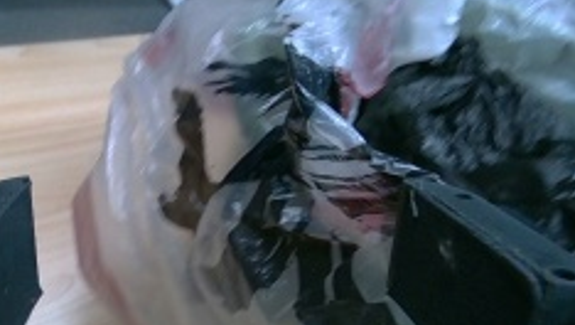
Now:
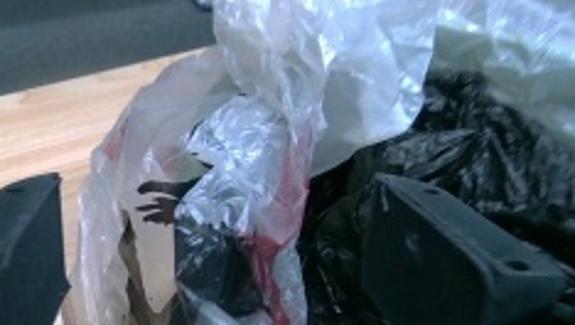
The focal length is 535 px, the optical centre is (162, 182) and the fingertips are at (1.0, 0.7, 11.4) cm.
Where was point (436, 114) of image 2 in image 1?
[436, 67]
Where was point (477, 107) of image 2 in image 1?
[473, 64]
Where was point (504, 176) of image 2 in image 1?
[494, 124]
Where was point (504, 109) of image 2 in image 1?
[495, 70]
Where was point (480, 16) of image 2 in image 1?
out of view
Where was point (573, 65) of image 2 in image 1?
[555, 34]
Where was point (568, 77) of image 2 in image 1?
[549, 45]
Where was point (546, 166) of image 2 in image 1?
[530, 118]
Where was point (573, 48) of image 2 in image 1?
[556, 19]
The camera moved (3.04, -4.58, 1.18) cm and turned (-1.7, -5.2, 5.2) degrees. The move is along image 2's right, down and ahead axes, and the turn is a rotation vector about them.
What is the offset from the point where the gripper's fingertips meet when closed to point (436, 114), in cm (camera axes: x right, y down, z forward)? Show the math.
In image 1: (436, 67)
Lens distortion: small
Corrected for the turn = (436, 67) rotated by (1.7, 5.2, -5.2) degrees = (490, 16)
Shift in y = 16 − 114 = -98 px
Pixels from centre = 16 − 182 = -166 px
Depth = (focal length × move down − pixels from centre × move ahead) ÷ shift = (535 × (-4.58) − (-166) × 1.18) ÷ (-98) = (-2450.3 − (-195.88)) ÷ (-98) = -2254.42 ÷ (-98) = 23.0 cm
Right of the camera = (x − centre x) × depth ÷ focal length = (436 − 162) × 23.0 ÷ 535 = 11.8 cm
Down from the camera = (y − centre y) × depth ÷ focal length = (114 − 182) × 23.0 ÷ 535 = -2.9 cm
Offset = (right, down, depth) − fingertips = (11.8, -2.9, 23.0) − (1.0, 0.7, 11.4) = (10.8, -3.6, 11.6) cm
Between the fingers? no
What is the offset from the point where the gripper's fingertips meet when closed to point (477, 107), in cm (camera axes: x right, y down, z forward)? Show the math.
In image 1: (473, 64)
Lens distortion: small
Corrected for the turn = (473, 64) rotated by (1.7, 5.2, -5.2) degrees = (531, 8)
Shift in y = 8 − 107 = -99 px
Pixels from centre = 8 − 182 = -174 px
Depth = (focal length × move down − pixels from centre × move ahead) ÷ shift = (535 × (-4.58) − (-174) × 1.18) ÷ (-99) = (-2450.3 − (-205.32)) ÷ (-99) = -2244.98 ÷ (-99) = 22.7 cm
Right of the camera = (x − centre x) × depth ÷ focal length = (477 − 162) × 22.7 ÷ 535 = 13.4 cm
Down from the camera = (y − centre y) × depth ÷ focal length = (107 − 182) × 22.7 ÷ 535 = -3.2 cm
Offset = (right, down, depth) − fingertips = (13.4, -3.2, 22.7) − (1.0, 0.7, 11.4) = (12.4, -3.9, 11.3) cm
Between the fingers? no
